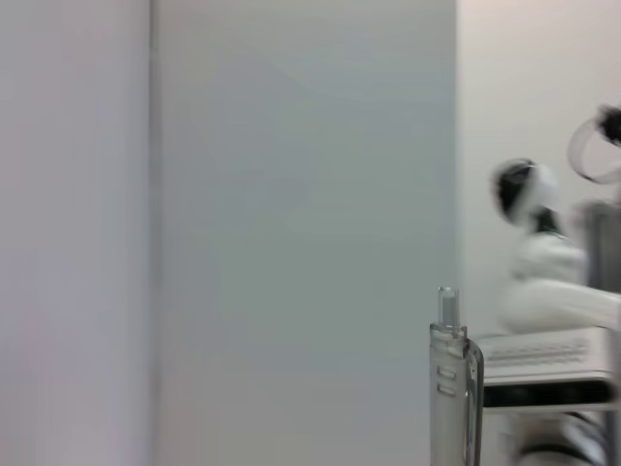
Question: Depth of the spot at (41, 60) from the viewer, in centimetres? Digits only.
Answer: 54.9

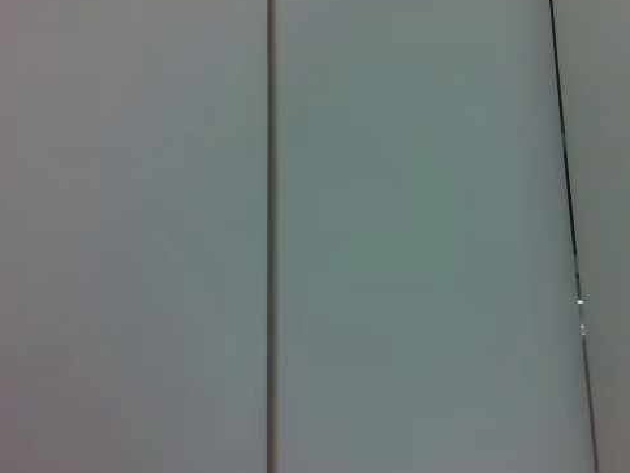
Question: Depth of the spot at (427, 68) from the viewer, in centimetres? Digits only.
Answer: 63.5

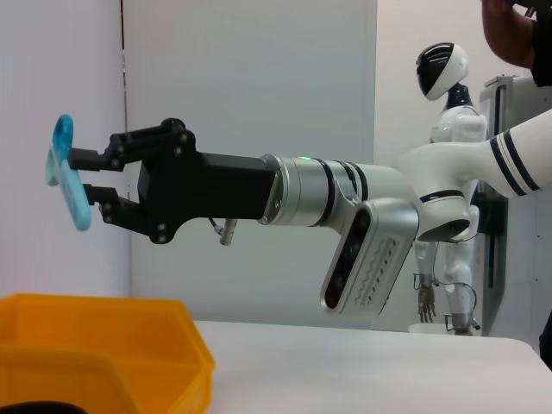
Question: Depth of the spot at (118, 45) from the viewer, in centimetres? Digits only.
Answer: 82.7

